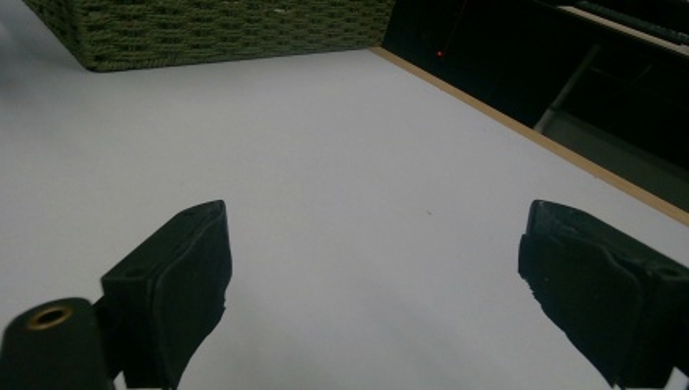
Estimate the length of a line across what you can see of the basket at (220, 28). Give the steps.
Real span ≈ 37.1 cm
Edge pixels: (57, 35), (384, 35)
Span in pixels = 384 - 57 = 327 px
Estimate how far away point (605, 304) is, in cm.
6.8
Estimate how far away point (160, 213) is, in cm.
19.0
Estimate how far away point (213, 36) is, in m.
0.328
